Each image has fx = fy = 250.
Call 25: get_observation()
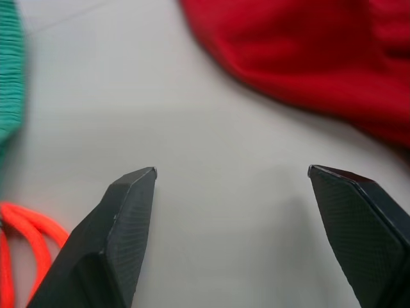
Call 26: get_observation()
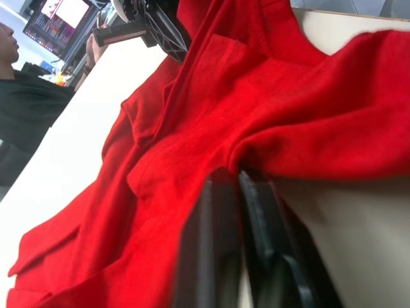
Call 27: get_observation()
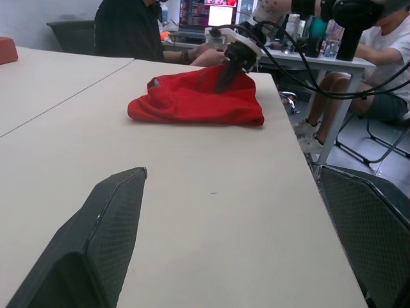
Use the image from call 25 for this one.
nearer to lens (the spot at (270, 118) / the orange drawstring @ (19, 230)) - The orange drawstring @ (19, 230)
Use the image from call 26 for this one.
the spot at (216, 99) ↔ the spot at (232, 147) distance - 6.1 centimetres
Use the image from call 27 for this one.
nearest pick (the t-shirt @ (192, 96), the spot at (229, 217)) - The spot at (229, 217)
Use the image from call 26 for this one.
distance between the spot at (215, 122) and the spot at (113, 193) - 9.1 centimetres
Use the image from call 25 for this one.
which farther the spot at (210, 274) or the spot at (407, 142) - The spot at (407, 142)
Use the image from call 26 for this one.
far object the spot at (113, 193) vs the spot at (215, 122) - The spot at (113, 193)
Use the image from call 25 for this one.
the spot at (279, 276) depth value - 8.9 centimetres
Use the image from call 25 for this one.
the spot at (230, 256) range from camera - 9.5 centimetres
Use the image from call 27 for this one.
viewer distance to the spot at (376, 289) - 6.8 centimetres
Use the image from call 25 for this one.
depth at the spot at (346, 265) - 7.4 centimetres
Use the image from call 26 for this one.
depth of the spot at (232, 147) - 9.4 centimetres
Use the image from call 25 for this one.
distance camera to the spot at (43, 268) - 8.8 centimetres
